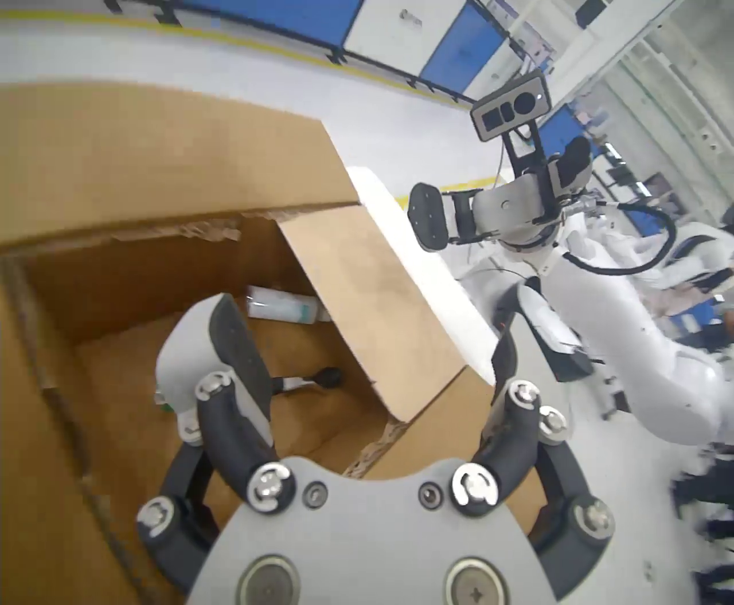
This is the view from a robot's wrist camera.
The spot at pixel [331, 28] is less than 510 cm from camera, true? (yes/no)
yes
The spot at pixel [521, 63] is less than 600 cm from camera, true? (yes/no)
yes
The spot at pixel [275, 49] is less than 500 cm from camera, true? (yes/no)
yes
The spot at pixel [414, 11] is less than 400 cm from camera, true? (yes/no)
yes
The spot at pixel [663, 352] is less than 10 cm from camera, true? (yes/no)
no
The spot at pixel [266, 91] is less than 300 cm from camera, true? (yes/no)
yes
